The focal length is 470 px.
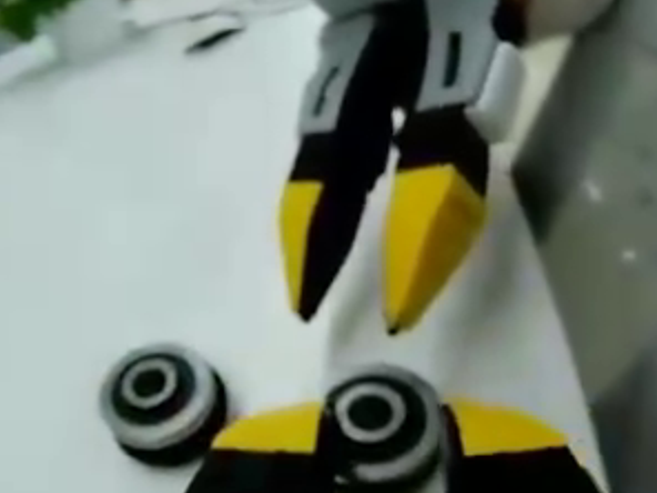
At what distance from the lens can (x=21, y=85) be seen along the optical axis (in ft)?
2.054

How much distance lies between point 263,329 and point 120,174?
0.191 m

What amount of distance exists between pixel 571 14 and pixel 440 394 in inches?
7.59

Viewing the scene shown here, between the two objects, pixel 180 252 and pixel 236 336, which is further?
pixel 180 252

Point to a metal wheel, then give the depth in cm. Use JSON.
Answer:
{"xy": [387, 420], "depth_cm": 12.6}

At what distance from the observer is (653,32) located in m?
0.171

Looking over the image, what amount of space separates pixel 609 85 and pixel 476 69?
0.124 meters

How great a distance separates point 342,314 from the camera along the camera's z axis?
0.188 metres

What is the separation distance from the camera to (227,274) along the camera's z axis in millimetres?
215

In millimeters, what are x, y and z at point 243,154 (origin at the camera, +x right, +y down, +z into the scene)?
(-58, -61, 312)

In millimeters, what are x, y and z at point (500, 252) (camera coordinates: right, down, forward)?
(78, 4, 205)

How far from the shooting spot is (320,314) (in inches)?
7.43

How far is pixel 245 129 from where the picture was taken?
1.139 feet

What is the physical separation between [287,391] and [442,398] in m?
0.053

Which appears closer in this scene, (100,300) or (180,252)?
(100,300)

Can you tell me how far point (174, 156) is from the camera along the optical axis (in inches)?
12.76

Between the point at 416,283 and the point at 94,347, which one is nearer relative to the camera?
the point at 416,283

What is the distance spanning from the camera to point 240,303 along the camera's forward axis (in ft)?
0.653
